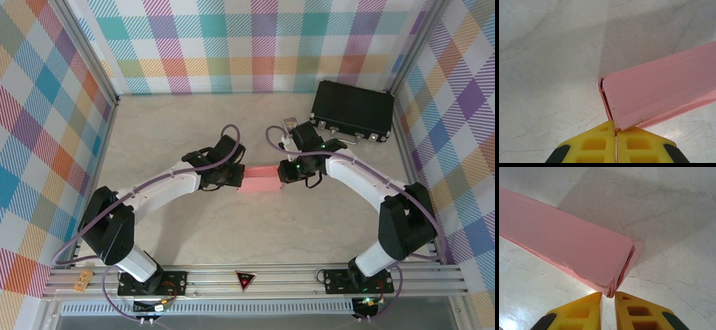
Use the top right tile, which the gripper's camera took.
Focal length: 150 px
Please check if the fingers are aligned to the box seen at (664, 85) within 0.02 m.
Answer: no
